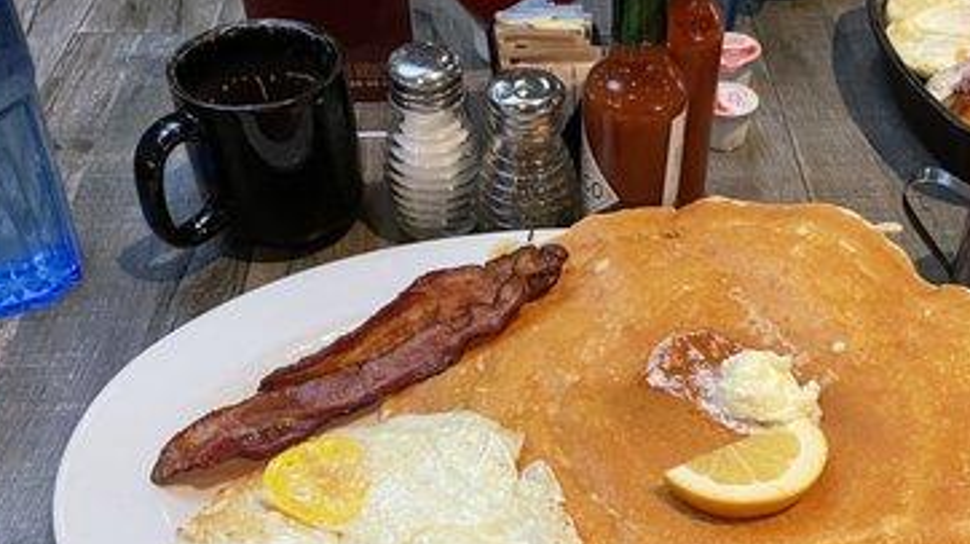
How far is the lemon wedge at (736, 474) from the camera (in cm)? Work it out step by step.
Endpoints: (679, 501), (825, 435)
True size ≈ 5.8 cm
Apparent size = √((825 − 679)² + (501 − 435)²) = 160 px
Focal length ≈ 1050 px
Depth = focal length × true size / apparent size = 1050 × 5.8 / 160 = 38.1 cm
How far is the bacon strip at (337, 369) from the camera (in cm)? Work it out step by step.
Endpoints: (175, 484), (554, 243)
True size ≈ 19.1 cm
Apparent size = √((554 − 175)² + (484 − 243)²) = 449 px
Depth = focal length × true size / apparent size = 1050 × 19.1 / 449 = 44.7 cm
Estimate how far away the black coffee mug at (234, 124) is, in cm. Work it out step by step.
Endpoints: (252, 19), (251, 251)
True size ≈ 11.6 cm
Apparent size = √((252 − 251)² + (251 − 19)²) = 232 px
Depth = focal length × true size / apparent size = 1050 × 11.6 / 232 = 52.5 cm
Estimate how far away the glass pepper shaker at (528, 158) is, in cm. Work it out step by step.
Endpoints: (529, 68), (528, 229)
True size ≈ 8.2 cm
Apparent size = √((529 − 528)² + (229 − 68)²) = 161 px
Depth = focal length × true size / apparent size = 1050 × 8.2 / 161 = 53.5 cm
